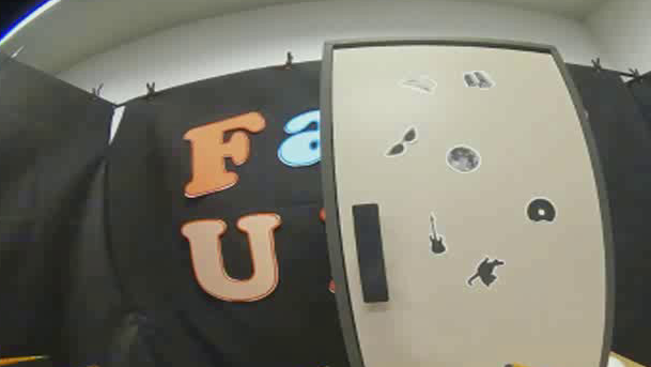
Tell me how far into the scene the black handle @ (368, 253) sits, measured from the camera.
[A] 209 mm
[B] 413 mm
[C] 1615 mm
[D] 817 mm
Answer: B
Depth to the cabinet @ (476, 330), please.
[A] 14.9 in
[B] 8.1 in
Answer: A
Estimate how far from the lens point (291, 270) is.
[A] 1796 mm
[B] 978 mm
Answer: B
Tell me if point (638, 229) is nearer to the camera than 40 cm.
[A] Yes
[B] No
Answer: B
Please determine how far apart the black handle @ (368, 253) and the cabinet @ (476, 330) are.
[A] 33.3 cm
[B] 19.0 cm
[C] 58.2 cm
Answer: B
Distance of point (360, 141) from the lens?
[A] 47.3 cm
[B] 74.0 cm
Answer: A
